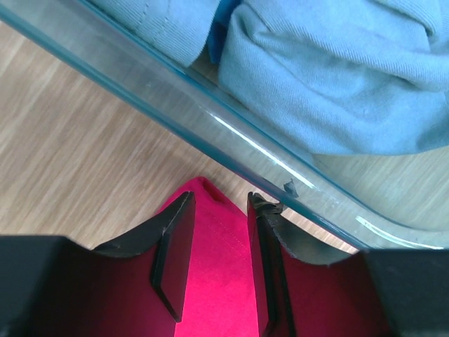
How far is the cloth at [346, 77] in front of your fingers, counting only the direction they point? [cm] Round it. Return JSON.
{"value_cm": 3}

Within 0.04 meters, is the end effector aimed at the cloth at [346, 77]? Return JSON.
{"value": false}

